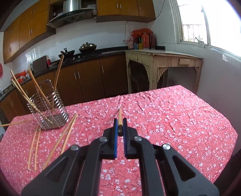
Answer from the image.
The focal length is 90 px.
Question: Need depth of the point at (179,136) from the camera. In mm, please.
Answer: Around 208 mm.

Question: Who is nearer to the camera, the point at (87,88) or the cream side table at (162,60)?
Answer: The cream side table at (162,60).

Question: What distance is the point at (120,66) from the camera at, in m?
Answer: Around 1.330 m.

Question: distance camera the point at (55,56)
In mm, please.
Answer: Around 1381 mm.

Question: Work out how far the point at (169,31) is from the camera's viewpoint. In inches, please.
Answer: Around 41.5 in.

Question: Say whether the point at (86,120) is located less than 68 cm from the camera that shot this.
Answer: Yes.

